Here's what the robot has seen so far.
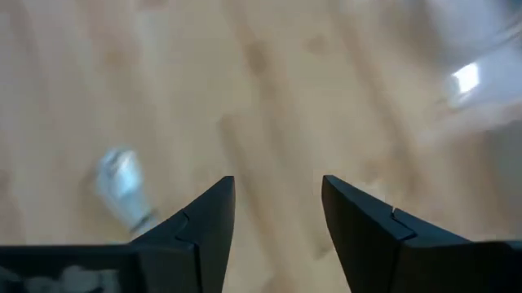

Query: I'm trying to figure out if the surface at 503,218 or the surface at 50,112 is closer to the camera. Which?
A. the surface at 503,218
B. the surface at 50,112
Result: B
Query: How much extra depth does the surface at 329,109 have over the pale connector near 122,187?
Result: 2 inches
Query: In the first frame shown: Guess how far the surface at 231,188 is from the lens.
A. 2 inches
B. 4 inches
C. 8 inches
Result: B
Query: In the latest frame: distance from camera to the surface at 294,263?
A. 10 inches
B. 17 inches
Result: A
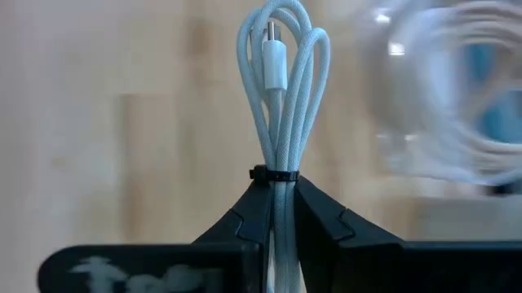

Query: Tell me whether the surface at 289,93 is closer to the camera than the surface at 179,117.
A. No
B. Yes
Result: B
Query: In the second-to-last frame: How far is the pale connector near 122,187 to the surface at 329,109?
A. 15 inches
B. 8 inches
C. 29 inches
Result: B
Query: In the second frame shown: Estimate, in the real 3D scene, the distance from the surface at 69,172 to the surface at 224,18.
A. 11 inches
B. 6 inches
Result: B
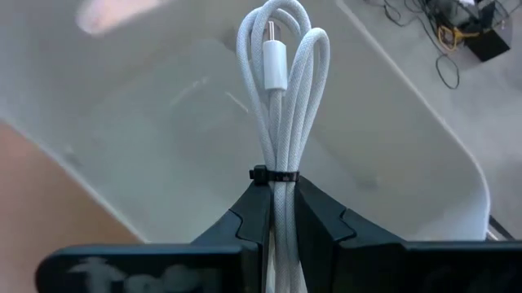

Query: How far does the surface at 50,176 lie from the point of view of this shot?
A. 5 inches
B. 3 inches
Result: A
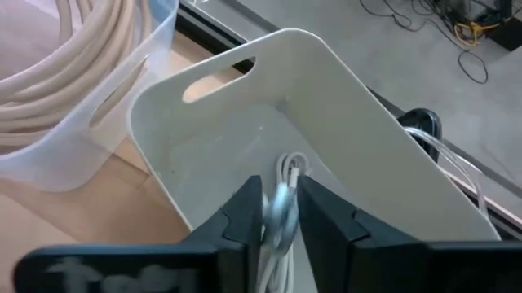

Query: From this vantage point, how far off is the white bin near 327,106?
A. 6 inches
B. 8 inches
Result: B
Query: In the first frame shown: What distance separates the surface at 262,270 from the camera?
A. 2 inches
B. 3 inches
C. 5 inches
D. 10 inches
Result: D
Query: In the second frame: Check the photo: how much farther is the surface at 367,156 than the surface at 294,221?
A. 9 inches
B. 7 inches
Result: B
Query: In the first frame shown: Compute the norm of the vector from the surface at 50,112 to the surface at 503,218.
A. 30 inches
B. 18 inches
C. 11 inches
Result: B
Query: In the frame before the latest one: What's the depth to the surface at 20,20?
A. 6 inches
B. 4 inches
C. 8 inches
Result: A
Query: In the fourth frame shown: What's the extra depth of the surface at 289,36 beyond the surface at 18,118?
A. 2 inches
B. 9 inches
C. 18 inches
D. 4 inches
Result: A
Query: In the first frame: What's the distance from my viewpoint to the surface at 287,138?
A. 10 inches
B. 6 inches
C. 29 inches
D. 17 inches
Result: A
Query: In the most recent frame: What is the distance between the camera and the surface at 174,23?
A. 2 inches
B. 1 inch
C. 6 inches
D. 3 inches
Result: C
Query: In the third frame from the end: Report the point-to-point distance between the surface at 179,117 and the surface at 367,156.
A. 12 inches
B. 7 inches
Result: B
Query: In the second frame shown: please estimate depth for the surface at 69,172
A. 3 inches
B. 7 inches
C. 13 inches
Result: B
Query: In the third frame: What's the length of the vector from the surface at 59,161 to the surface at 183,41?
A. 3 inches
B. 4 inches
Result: B
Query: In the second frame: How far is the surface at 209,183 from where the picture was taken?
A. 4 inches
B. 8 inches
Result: B
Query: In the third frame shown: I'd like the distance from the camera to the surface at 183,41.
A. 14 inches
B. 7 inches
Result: B
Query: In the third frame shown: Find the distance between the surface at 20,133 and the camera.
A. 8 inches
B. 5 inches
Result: B
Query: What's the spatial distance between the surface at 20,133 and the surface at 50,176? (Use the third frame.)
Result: 1 inch
